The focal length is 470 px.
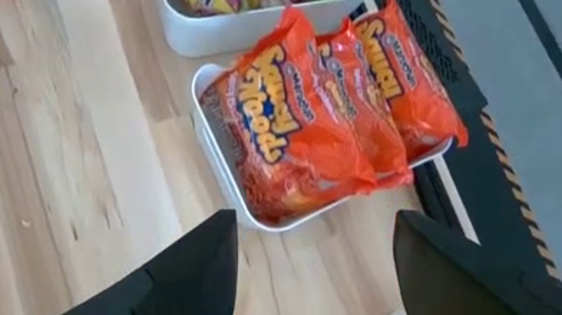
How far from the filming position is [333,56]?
1.200 ft

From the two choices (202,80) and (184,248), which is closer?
(184,248)

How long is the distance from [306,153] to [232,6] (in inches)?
4.90

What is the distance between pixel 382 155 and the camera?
35.2 cm

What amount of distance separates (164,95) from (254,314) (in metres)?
0.212

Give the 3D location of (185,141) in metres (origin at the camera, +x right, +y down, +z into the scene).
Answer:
(-0.087, -0.015, 0.419)

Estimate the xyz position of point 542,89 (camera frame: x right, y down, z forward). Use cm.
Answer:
(95.5, -24.9, 168.6)

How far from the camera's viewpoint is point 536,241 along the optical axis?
59.14 inches

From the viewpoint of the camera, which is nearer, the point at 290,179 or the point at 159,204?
the point at 290,179

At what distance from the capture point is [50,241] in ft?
1.206

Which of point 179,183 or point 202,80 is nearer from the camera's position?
point 202,80

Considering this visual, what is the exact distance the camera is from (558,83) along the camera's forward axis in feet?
5.618

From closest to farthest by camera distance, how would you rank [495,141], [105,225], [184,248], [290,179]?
[184,248] → [290,179] → [105,225] → [495,141]

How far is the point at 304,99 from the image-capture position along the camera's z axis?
33.2 cm

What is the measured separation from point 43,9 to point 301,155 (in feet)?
0.916

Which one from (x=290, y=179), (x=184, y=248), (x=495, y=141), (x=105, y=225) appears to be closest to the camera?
(x=184, y=248)

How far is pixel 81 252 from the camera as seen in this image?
372 mm

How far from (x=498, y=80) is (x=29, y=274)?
1644 mm

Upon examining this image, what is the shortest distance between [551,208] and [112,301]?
1.760 metres

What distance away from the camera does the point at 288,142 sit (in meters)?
0.339

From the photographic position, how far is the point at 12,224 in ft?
1.190

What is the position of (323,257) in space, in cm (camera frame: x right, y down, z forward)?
(3.9, 9.2, 42.7)

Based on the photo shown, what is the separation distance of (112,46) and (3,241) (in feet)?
0.628
